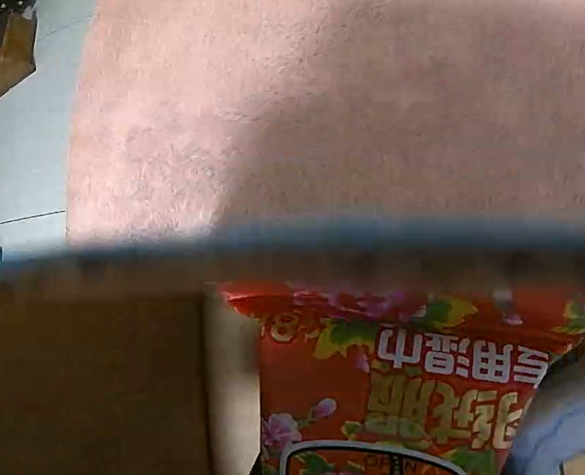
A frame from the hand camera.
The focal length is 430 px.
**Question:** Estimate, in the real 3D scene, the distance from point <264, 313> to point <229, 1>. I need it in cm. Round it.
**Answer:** 11 cm

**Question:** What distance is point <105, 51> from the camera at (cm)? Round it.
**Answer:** 14 cm

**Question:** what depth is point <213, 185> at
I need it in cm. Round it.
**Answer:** 13 cm

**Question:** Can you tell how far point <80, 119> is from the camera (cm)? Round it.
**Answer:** 14 cm

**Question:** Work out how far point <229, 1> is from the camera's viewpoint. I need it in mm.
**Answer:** 129 mm

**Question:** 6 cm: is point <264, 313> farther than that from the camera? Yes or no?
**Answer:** yes

